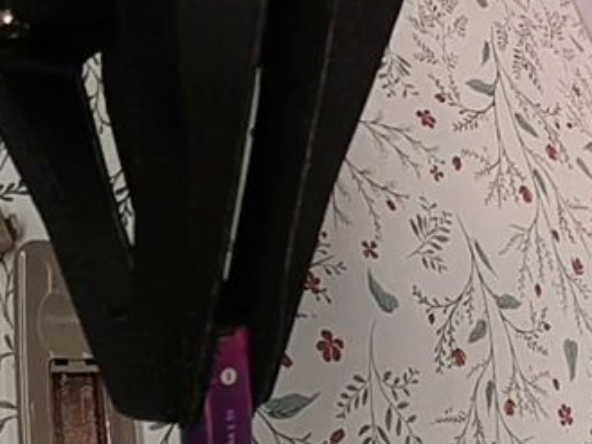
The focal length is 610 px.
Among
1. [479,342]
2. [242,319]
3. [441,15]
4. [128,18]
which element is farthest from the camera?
[441,15]

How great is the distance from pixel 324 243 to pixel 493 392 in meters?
0.148

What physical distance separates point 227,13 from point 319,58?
0.74 inches

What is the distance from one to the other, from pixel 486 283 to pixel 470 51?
0.721 feet

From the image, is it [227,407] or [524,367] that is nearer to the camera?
[227,407]

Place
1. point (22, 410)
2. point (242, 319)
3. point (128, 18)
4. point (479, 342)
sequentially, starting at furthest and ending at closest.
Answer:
point (479, 342), point (22, 410), point (242, 319), point (128, 18)

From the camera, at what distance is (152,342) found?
0.076 metres

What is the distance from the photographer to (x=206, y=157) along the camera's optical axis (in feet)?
0.226

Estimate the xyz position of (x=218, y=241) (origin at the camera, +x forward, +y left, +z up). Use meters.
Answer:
(0.073, 0.009, -0.002)

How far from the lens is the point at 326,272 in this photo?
340 millimetres

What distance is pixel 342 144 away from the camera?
3.43 inches

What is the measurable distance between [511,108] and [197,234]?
0.490 meters

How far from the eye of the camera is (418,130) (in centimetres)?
43.0

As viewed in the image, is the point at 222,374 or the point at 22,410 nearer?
the point at 222,374

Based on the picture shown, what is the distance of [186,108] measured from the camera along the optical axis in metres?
0.066

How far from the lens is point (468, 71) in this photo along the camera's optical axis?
49.6cm

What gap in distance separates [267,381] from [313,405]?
0.227 metres

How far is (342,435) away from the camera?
0.306 meters

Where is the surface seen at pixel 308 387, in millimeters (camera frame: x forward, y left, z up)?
(307, -7, -84)

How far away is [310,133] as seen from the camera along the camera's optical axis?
0.082 metres

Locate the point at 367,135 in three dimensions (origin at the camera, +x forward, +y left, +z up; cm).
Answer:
(40.1, -4.8, 5.6)

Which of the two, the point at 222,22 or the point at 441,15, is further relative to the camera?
the point at 441,15

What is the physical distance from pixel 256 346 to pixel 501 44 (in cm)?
53.5
